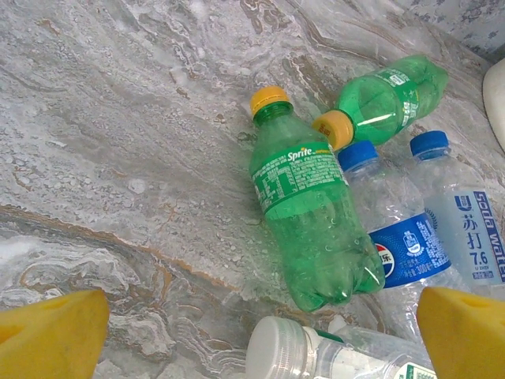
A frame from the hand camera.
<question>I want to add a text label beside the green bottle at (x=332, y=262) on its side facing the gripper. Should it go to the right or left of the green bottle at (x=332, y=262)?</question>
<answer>Left</answer>
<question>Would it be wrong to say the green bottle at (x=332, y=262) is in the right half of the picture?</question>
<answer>No</answer>
